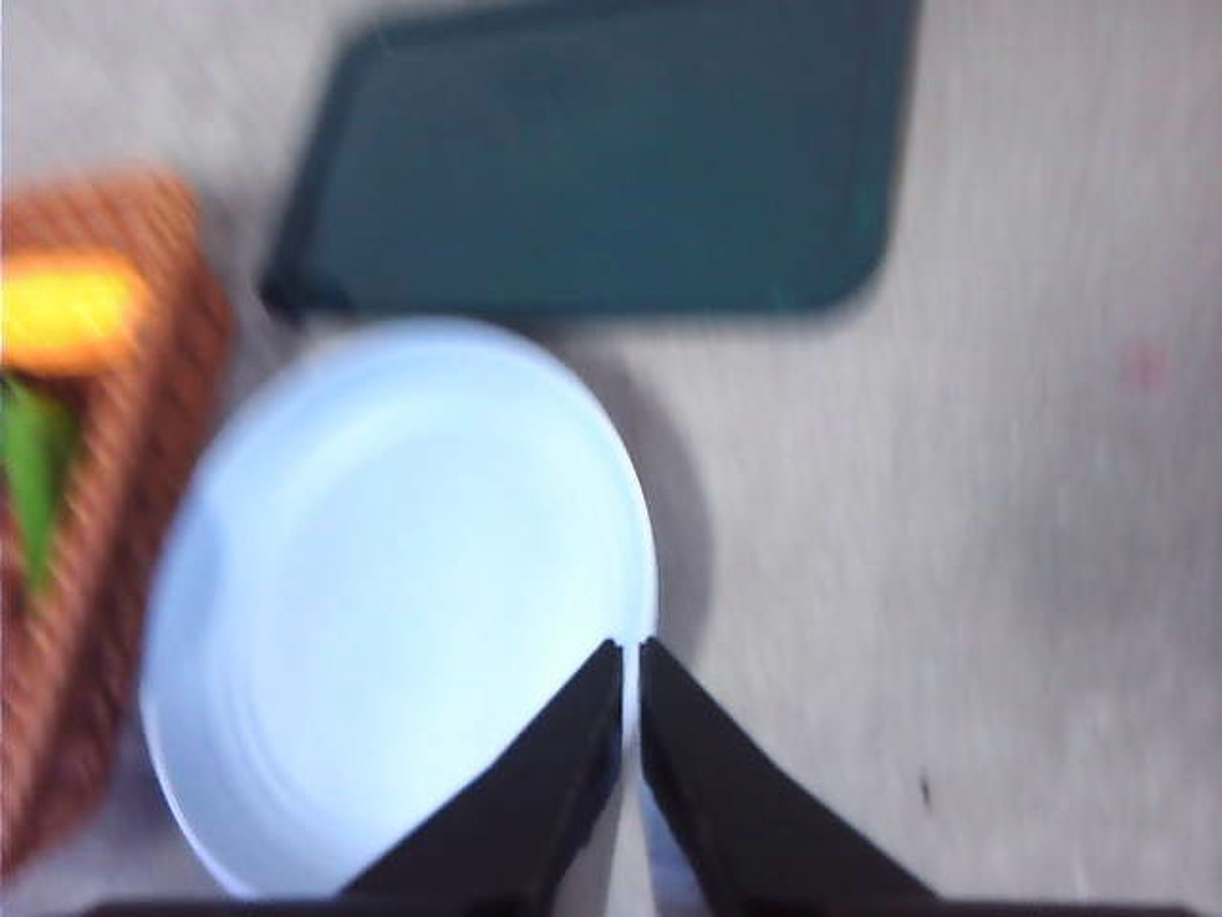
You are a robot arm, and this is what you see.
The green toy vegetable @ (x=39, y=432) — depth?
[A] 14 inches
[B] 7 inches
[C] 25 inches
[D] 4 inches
A
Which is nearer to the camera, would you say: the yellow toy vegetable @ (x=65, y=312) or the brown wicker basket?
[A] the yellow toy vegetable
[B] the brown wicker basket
B
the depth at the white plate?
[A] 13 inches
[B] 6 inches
A
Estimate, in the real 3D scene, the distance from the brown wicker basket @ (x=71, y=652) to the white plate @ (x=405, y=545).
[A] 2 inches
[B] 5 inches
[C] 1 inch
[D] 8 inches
B
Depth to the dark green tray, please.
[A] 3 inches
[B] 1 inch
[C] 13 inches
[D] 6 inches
C
